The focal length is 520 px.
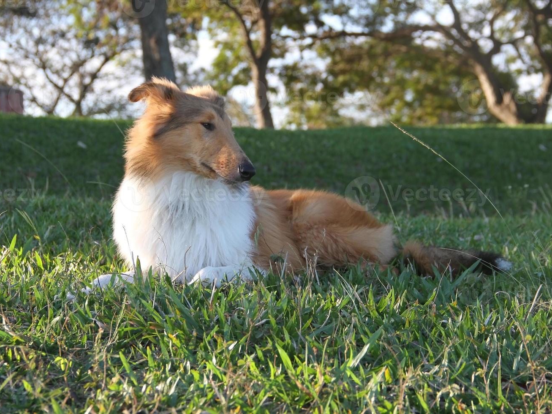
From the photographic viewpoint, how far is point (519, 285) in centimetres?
347

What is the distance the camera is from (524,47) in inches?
1003

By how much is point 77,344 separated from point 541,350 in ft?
7.57

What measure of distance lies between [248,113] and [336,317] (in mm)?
29231

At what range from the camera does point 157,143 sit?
3589 mm

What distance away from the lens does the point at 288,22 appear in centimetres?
1979

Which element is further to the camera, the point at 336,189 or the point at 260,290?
the point at 336,189

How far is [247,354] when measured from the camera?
2567mm

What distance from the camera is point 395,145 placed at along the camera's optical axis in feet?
39.4

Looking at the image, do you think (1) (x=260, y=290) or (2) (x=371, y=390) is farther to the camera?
(1) (x=260, y=290)

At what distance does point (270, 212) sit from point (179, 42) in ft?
70.8

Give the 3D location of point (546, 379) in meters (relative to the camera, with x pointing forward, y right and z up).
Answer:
(2.40, 1.25, -0.80)

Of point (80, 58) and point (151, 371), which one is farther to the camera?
point (80, 58)

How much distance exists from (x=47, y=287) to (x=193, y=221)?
1.00 m

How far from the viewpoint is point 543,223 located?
20.8 ft

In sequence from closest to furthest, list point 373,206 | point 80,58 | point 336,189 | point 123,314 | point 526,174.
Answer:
point 123,314 < point 373,206 < point 336,189 < point 526,174 < point 80,58

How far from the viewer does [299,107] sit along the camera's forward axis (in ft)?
99.4

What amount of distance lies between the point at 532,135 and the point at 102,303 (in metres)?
14.0

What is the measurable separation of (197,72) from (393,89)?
10670 mm

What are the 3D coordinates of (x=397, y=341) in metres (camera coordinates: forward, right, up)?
(2.63, 0.61, -0.68)

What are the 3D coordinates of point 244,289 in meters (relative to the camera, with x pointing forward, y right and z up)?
(3.16, -0.19, -0.50)

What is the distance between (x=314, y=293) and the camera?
3292 mm

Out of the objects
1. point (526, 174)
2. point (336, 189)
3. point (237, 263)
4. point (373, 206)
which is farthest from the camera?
point (526, 174)
